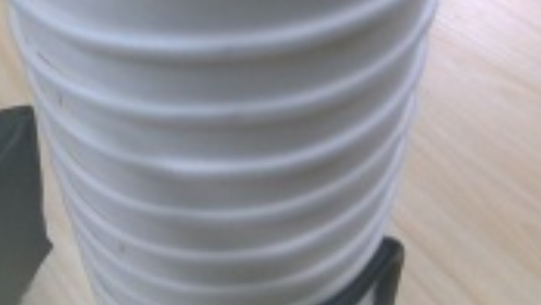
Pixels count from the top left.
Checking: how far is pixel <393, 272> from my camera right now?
That's 0.197 m.
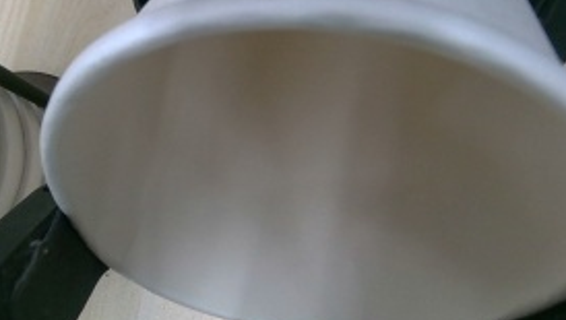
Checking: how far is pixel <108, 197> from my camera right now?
That's 0.073 m.
